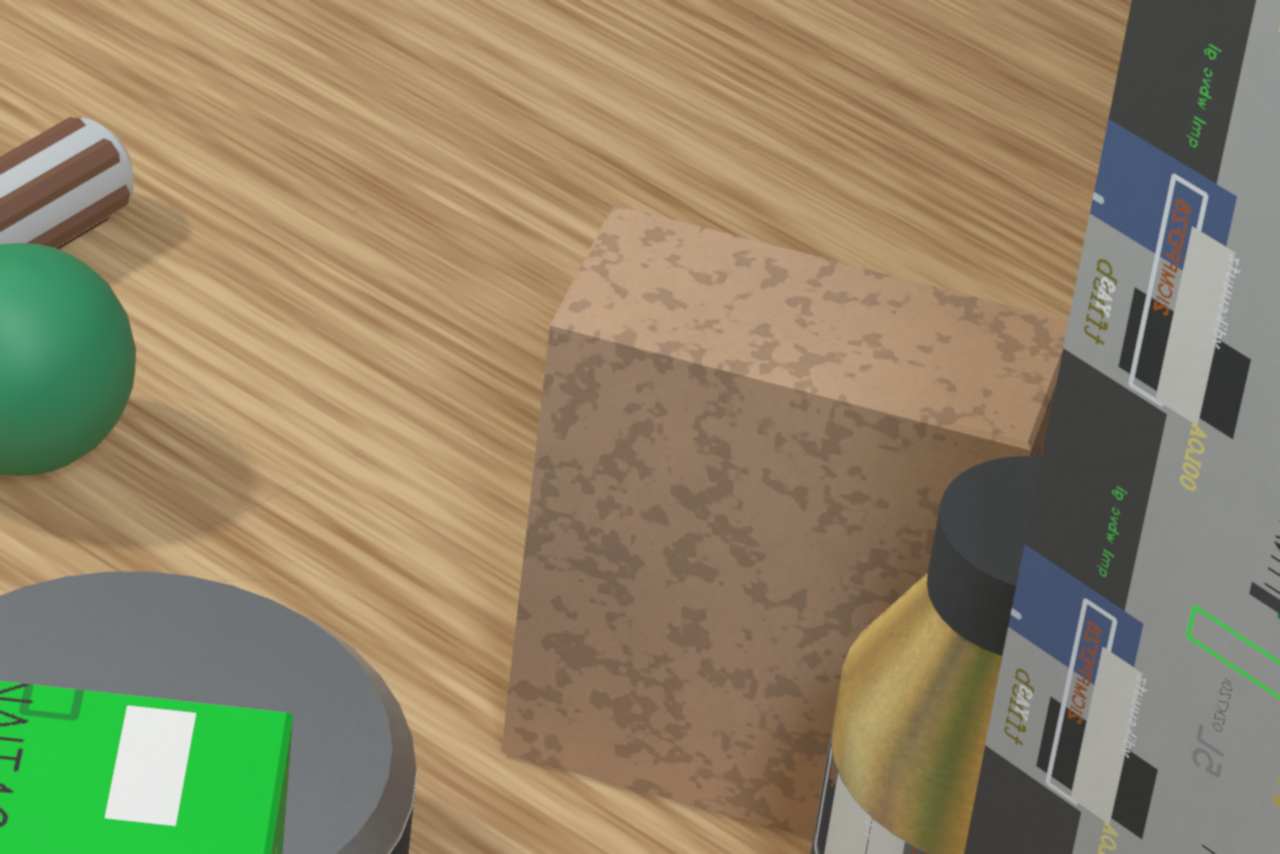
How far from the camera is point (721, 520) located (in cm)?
76.1

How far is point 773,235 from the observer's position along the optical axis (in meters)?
0.924

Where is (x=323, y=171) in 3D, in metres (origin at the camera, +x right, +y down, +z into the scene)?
(-0.060, -0.048, 0.926)

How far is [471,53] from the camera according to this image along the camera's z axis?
0.961 metres

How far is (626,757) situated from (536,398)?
10.2cm

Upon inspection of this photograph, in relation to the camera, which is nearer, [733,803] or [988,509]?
[988,509]

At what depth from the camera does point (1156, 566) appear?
0.614 metres

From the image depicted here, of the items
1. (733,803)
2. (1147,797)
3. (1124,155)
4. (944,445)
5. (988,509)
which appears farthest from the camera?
(733,803)

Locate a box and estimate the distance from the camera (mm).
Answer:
[741, 501], 758 mm

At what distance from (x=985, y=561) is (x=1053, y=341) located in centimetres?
8.2

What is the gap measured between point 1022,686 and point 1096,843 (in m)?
0.023

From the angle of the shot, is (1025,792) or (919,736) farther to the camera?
(919,736)

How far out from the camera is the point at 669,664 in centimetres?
78.2

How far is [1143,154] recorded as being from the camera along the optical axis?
0.587 m

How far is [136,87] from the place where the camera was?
94.1 centimetres

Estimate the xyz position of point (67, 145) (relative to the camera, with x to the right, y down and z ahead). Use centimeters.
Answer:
(-10.4, -5.1, 89.1)

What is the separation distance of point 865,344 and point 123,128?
0.226 m

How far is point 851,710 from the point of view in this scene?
0.705 meters
